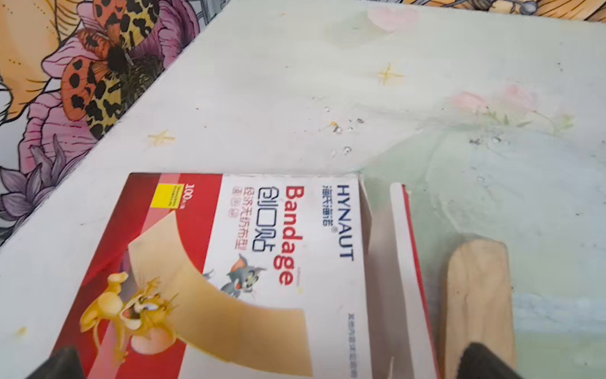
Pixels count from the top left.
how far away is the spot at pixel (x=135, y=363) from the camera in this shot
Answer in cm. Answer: Depth: 15.3 centimeters.
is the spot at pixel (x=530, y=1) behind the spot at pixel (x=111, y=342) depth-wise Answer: yes
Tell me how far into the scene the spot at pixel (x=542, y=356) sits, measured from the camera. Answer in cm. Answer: About 19.2 centimeters from the camera.
